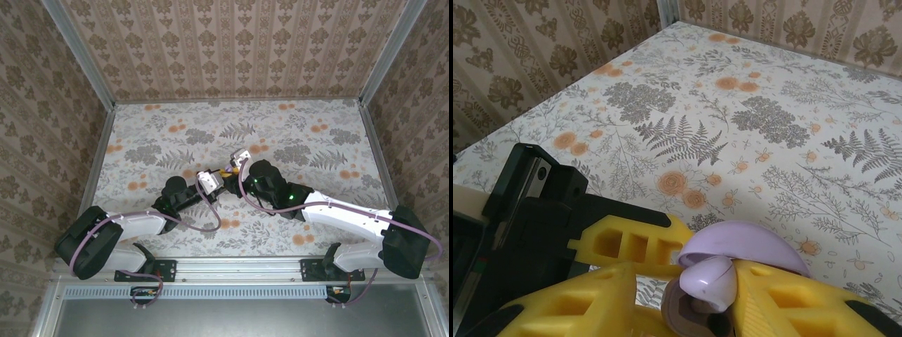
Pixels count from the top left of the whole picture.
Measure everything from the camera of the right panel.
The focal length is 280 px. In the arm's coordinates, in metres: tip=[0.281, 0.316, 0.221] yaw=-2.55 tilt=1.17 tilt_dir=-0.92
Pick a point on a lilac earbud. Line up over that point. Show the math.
Lilac earbud: at (710, 279)
Where the gripper would land: (682, 272)
Error right in the picture: about 0.010 m
Error up in the picture: about -0.005 m
Picture right, in the arm's axes = (cos(yaw), sin(yaw)) = (cos(-2.55), sin(-2.55)) = (-0.830, -0.558)
Picture up, in the arm's axes = (-sin(yaw), cos(yaw)) = (0.558, -0.830)
Move = error right * picture right + error up * picture up = 0.010 * (-0.830, -0.558) + (-0.005) * (0.558, -0.830) = (-0.011, -0.001) m
Goal = tip + move = (0.281, 0.316) + (-0.011, -0.001) = (0.270, 0.315) m
Length of the move = sqrt((-0.011)^2 + (-0.001)^2) = 0.011 m
Lined up already (within 0.02 m)? 0.011 < 0.02, so yes
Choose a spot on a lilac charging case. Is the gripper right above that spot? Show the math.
Lilac charging case: at (748, 242)
Where the gripper would land: (682, 272)
Error right in the picture: about 0.023 m
Error up in the picture: about 0.007 m
Picture right, in the arm's axes = (cos(yaw), sin(yaw)) = (cos(-2.55), sin(-2.55)) = (-0.830, -0.558)
Picture up, in the arm's axes = (-sin(yaw), cos(yaw)) = (0.558, -0.830)
Move = error right * picture right + error up * picture up = 0.023 * (-0.830, -0.558) + 0.007 * (0.558, -0.830) = (-0.015, -0.019) m
Goal = tip + move = (0.281, 0.316) + (-0.015, -0.019) = (0.266, 0.297) m
Length of the move = sqrt((-0.015)^2 + (-0.019)^2) = 0.024 m
Lined up (within 0.02 m)? 0.024 >= 0.02, so no
